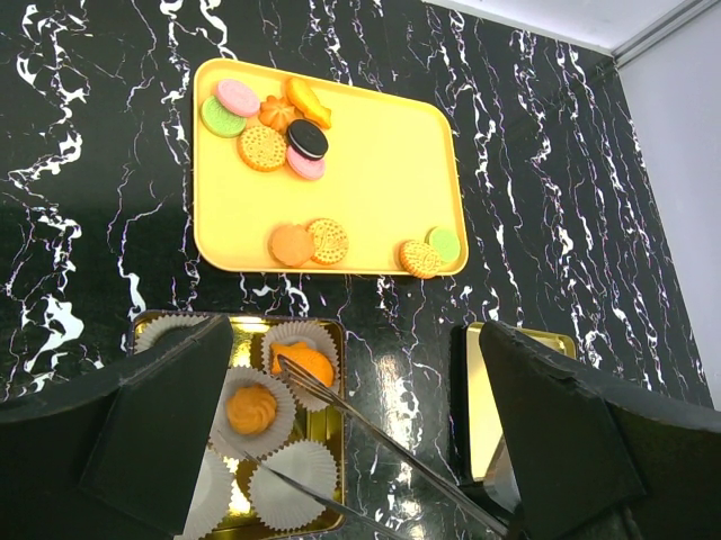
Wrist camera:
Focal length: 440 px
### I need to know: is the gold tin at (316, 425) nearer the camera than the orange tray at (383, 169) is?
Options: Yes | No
Yes

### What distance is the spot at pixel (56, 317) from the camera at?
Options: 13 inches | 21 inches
13 inches

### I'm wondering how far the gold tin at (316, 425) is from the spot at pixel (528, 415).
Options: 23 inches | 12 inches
12 inches

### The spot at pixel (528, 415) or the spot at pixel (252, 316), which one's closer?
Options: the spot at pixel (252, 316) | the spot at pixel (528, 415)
the spot at pixel (528, 415)

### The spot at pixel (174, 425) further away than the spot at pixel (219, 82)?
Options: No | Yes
No

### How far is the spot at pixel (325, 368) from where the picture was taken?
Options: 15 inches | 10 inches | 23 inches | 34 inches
15 inches

